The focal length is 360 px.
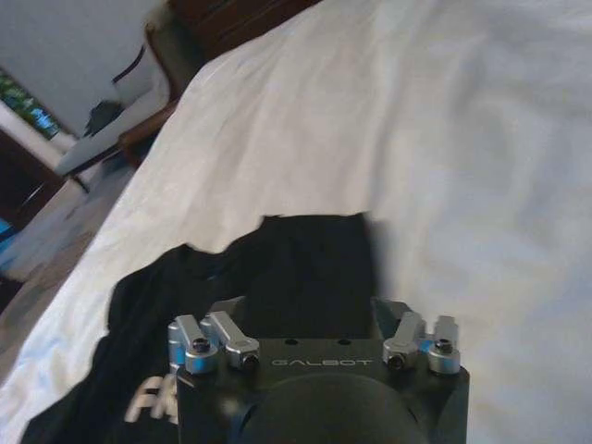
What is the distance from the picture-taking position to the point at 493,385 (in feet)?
0.827

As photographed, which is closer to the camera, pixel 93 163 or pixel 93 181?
pixel 93 163

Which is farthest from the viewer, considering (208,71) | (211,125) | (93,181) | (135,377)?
(93,181)

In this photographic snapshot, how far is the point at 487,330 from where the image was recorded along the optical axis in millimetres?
279

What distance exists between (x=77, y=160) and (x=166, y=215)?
10.822 ft

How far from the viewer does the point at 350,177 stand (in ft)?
1.605

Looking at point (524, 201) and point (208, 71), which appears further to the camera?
point (208, 71)

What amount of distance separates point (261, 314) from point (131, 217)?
53.3 cm

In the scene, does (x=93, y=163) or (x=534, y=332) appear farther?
(x=93, y=163)

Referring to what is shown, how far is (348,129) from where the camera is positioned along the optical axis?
1.858ft

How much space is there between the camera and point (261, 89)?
91.9cm

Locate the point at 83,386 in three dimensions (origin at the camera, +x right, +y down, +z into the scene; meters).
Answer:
(-0.255, 0.197, 0.439)

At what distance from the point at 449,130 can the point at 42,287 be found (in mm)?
3077

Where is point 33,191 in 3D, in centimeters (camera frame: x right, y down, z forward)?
(-317.0, -42.2, 440.1)

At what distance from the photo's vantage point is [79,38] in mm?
3299

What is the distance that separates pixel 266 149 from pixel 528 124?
16.67 inches

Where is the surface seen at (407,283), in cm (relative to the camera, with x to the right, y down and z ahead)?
(11.0, 5.6, 34.7)

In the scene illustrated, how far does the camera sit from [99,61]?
3.437 m

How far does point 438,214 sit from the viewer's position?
1.224 feet

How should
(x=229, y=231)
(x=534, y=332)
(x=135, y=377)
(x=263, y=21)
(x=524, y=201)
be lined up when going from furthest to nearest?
(x=263, y=21), (x=229, y=231), (x=135, y=377), (x=524, y=201), (x=534, y=332)

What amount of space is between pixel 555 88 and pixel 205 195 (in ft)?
1.774

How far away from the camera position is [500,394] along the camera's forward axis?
246 mm

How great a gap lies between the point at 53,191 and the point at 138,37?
2.479m
